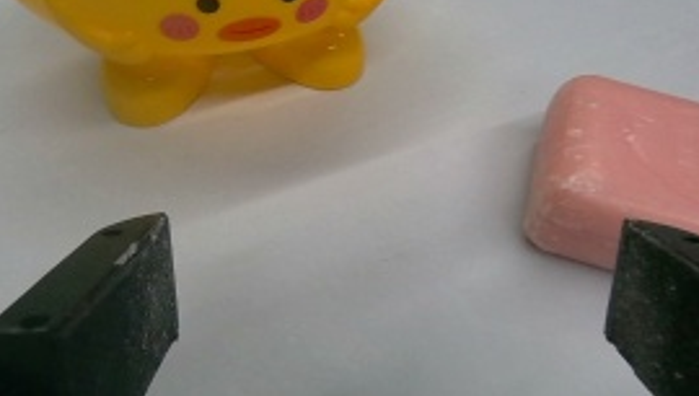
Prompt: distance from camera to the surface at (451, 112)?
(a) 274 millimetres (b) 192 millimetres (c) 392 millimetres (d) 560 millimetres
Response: (b) 192 millimetres

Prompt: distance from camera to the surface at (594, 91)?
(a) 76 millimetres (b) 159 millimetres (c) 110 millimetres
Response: (b) 159 millimetres

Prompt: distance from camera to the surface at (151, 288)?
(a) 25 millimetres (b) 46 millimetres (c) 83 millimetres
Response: (c) 83 millimetres

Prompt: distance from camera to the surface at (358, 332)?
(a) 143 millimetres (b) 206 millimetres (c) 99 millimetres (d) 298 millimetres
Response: (a) 143 millimetres

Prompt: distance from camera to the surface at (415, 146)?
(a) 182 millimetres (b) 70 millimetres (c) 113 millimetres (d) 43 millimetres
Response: (a) 182 millimetres

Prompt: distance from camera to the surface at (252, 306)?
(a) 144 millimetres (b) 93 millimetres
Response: (a) 144 millimetres

